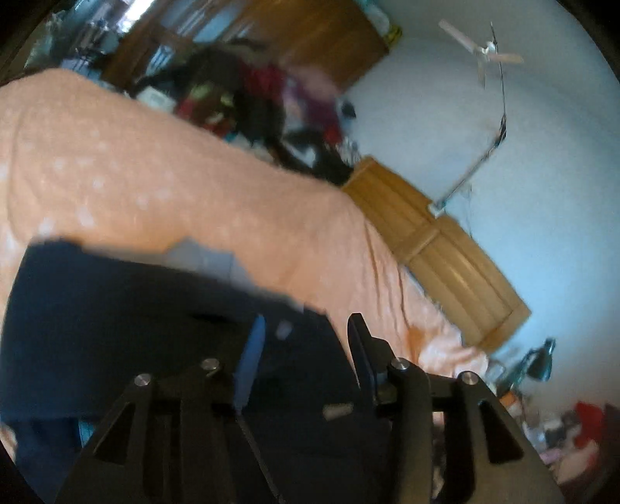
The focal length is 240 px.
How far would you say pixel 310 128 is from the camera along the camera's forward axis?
1447 millimetres

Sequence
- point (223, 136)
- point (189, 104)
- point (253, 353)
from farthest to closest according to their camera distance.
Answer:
point (223, 136)
point (189, 104)
point (253, 353)

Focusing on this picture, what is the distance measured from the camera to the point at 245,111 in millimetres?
1170

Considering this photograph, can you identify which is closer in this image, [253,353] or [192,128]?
[253,353]

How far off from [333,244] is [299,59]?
163.5 cm

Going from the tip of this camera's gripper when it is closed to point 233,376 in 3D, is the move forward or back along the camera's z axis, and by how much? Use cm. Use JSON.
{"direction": "back", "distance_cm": 6.2}

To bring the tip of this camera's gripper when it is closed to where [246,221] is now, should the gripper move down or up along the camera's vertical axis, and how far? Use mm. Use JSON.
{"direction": "up", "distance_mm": 132}

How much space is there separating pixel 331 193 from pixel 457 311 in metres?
0.91

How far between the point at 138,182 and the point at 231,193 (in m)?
0.31

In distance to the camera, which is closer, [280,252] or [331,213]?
[280,252]

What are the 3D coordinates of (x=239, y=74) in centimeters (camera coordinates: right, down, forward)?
(-37.9, -102.5, 97.8)

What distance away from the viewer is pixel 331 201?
1.17m

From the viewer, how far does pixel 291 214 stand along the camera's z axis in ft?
2.77

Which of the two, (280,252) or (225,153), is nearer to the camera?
(280,252)

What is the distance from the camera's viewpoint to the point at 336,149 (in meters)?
1.49

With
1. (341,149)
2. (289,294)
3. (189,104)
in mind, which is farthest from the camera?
(341,149)

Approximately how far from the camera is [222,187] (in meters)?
0.62

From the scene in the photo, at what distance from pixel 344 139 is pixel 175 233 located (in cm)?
151.0

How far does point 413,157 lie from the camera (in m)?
1.34

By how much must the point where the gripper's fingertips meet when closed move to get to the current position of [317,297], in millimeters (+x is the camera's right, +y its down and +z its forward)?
(21, 52, 437)

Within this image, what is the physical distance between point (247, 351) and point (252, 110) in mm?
1437

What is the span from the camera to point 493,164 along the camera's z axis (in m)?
1.01

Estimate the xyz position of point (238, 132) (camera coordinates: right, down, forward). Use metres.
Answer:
(-0.424, -0.771, 1.245)

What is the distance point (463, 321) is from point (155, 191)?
130.1cm

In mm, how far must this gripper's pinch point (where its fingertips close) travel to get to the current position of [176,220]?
357

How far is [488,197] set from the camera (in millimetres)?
1025

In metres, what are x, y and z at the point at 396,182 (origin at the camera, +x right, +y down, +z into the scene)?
(0.556, -0.496, 1.379)
